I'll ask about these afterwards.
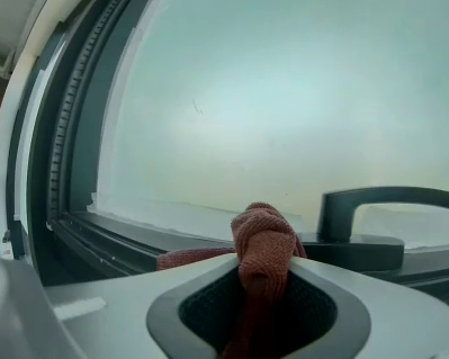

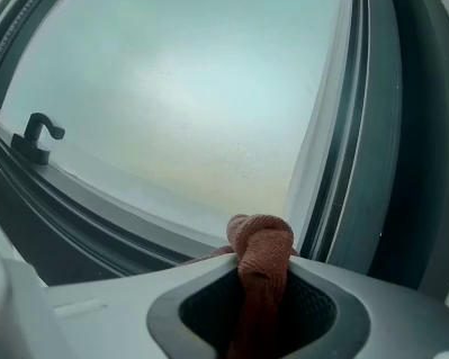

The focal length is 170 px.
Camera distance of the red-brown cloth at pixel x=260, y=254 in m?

About 0.082 m

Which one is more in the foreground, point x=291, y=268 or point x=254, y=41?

Point x=291, y=268

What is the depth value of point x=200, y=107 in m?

About 0.178 m

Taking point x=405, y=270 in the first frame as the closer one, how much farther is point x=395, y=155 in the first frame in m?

About 0.036 m

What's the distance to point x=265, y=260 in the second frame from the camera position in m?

About 0.079 m

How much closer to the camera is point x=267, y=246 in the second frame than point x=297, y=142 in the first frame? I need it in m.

0.069 m

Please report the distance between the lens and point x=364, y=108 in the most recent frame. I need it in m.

About 0.074 m

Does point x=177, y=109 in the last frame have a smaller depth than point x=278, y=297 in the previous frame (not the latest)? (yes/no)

No

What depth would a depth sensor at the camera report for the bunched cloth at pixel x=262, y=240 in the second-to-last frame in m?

About 0.088 m

